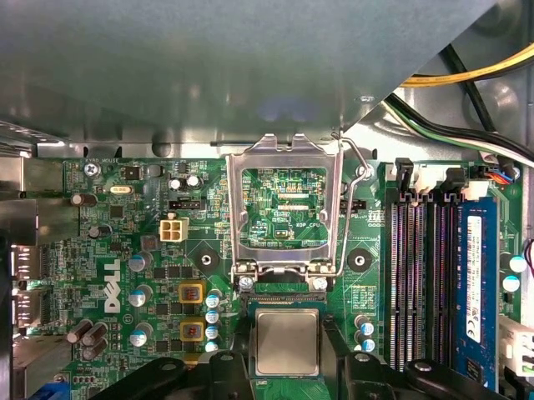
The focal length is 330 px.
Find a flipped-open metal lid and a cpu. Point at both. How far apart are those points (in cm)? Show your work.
Flipped-open metal lid: at (238, 209), depth ≈ 14.8 cm
Cpu: at (285, 345), depth ≈ 15.5 cm
Offset across the image ≈ 6.8 cm
Depth offset = 15.5 − 14.8 = 0.7 cm
Total distance = √(offset across the image² + depth offset²) = √(6.8² + 0.7²) = 6.8 cm
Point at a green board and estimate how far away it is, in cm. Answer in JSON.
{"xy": [367, 301], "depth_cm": 16.2}
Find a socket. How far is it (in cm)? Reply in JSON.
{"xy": [284, 297], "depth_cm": 15.8}
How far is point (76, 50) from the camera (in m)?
0.064
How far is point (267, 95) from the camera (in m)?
0.090
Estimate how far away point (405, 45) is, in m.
0.060
